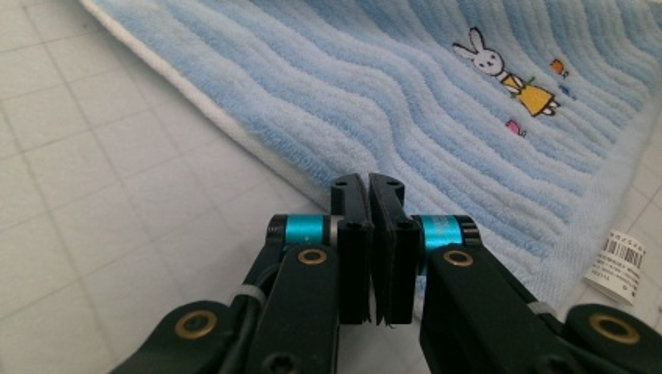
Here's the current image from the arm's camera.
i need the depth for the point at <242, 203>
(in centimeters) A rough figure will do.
11
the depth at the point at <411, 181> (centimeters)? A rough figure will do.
13
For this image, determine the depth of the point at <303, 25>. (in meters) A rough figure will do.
0.16
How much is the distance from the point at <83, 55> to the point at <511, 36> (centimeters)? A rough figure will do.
21
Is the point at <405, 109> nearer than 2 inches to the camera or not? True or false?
False.
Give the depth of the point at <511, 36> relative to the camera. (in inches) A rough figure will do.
8
